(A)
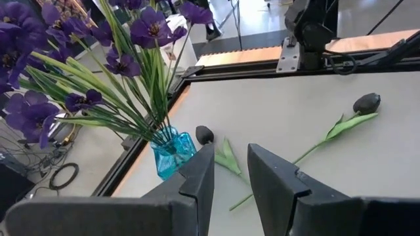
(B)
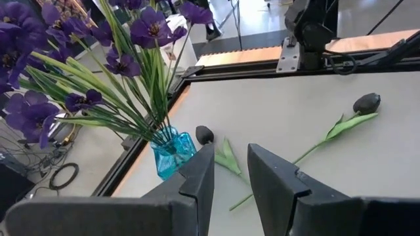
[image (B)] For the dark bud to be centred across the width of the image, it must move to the left.
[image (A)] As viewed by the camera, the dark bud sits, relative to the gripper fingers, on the right.
